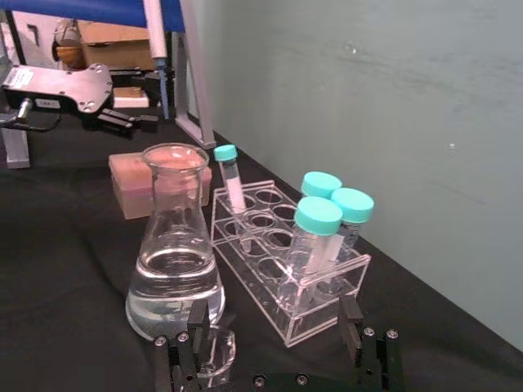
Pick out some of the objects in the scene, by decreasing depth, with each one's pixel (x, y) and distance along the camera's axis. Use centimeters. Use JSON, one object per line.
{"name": "cardboard box", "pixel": [113, 46], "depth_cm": 160.7}
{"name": "pink plastic box", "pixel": [131, 180], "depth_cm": 38.4}
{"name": "clear plastic tube rack", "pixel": [350, 287], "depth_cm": 29.0}
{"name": "glass beaker", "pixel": [176, 267], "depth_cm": 24.3}

